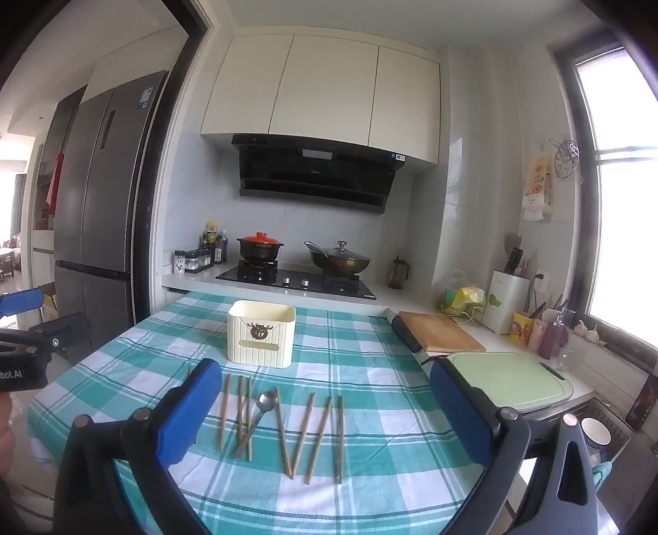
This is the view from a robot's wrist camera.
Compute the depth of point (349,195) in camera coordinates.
55.9 in

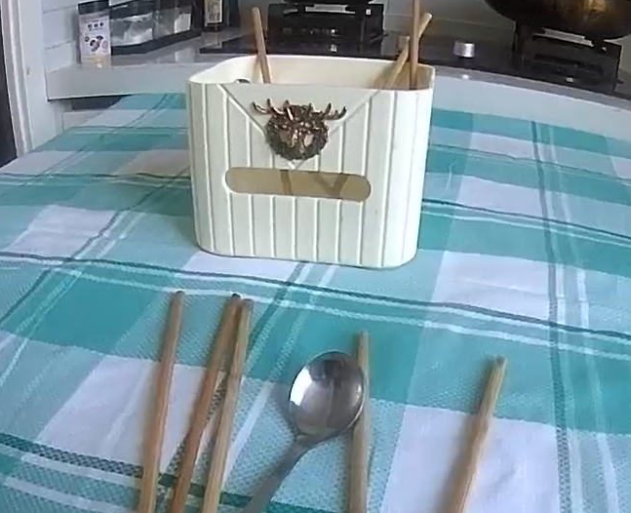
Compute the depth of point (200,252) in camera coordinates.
17.2 in

